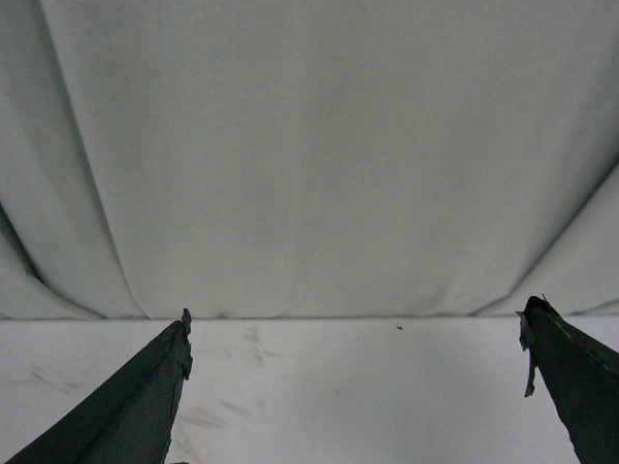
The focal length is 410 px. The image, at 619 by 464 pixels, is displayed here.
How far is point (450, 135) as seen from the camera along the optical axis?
0.801 ft

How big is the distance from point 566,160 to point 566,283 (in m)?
0.145

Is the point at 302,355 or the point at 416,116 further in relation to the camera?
the point at 302,355

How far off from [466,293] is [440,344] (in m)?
0.061

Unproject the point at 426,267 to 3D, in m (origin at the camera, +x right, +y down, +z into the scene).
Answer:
(0.097, 0.030, 0.343)

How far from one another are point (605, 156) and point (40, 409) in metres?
0.464

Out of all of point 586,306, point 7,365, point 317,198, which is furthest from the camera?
point 586,306

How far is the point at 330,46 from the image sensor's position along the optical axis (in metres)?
0.207

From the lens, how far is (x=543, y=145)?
0.841 ft

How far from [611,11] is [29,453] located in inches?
10.87

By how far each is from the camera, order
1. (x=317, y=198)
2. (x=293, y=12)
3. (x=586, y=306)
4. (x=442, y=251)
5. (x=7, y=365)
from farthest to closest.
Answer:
(x=586, y=306)
(x=7, y=365)
(x=442, y=251)
(x=317, y=198)
(x=293, y=12)

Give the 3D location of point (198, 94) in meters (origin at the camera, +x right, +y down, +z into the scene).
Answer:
(-0.060, -0.074, 0.220)

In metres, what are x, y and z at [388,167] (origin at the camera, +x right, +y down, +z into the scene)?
(0.050, -0.041, 0.261)

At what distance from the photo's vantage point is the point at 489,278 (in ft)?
1.181

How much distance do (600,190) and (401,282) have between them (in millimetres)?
161

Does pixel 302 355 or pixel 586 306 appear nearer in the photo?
pixel 302 355

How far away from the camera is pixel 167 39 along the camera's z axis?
19.9 cm

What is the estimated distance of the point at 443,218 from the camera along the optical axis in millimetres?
296

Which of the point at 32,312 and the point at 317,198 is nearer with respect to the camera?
the point at 317,198

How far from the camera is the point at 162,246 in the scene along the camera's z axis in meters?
0.305

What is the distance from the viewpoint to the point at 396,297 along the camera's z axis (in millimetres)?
383

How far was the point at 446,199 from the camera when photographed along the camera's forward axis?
28.2 cm

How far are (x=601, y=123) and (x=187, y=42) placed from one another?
249mm
